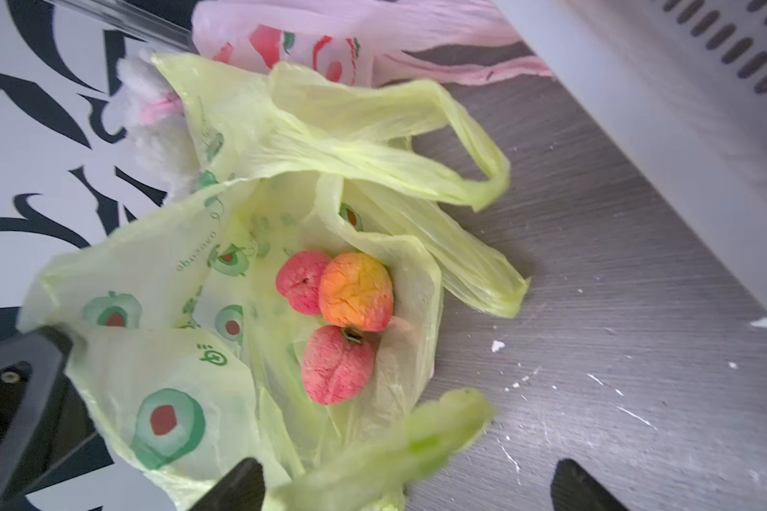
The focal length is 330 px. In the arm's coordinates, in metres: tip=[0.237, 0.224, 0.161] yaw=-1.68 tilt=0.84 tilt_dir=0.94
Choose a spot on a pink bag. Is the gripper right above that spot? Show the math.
Pink bag: pixel (351, 37)
Spot straight below the gripper: (585, 364)
Offset right in the image ~ -0.163 m
Offset up in the image ~ 0.221 m
Image right, in the arm's axes = (cos(yaw), sin(yaw)) = (cos(-1.68), sin(-1.68)) = (-0.109, -0.994)
Image up, in the arm's axes = (-sin(yaw), cos(yaw)) = (0.994, -0.109)
Move = offset right * image right + offset up * image up = -0.163 * (-0.109, -0.994) + 0.221 * (0.994, -0.109) = (0.237, 0.138) m
Target = tip + move = (0.237, 0.224) + (0.237, 0.138) = (0.474, 0.362) m
Distance to move = sqrt(0.237**2 + 0.138**2) = 0.274 m
Lined up (within 0.02 m)? 0.274 >= 0.02, so no
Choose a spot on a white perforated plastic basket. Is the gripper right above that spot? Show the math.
White perforated plastic basket: pixel (742, 93)
Spot straight below the gripper: (585, 364)
Offset right in the image ~ 0.060 m
Offset up in the image ~ 0.128 m
Image right, in the arm's axes = (cos(yaw), sin(yaw)) = (cos(-1.68), sin(-1.68)) = (-0.109, -0.994)
Image up, in the arm's axes = (-sin(yaw), cos(yaw)) = (0.994, -0.109)
Move = offset right * image right + offset up * image up = 0.060 * (-0.109, -0.994) + 0.128 * (0.994, -0.109) = (0.121, -0.074) m
Target = tip + move = (0.237, 0.224) + (0.121, -0.074) = (0.358, 0.150) m
Distance to move = sqrt(0.121**2 + (-0.074)**2) = 0.142 m
Lined up (within 0.02 m)? 0.142 >= 0.02, so no
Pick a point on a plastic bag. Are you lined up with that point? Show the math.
Plastic bag: pixel (186, 381)
Spot straight below the gripper: (585, 364)
Offset right in the image ~ -0.170 m
Offset up in the image ~ -0.011 m
Image right, in the arm's axes = (cos(yaw), sin(yaw)) = (cos(-1.68), sin(-1.68)) = (-0.109, -0.994)
Image up, in the arm's axes = (-sin(yaw), cos(yaw)) = (0.994, -0.109)
Move = offset right * image right + offset up * image up = -0.170 * (-0.109, -0.994) + (-0.011) * (0.994, -0.109) = (0.008, 0.170) m
Target = tip + move = (0.237, 0.224) + (0.008, 0.170) = (0.245, 0.394) m
Distance to move = sqrt(0.008**2 + 0.170**2) = 0.170 m
Lined up (within 0.02 m)? 0.170 >= 0.02, so no
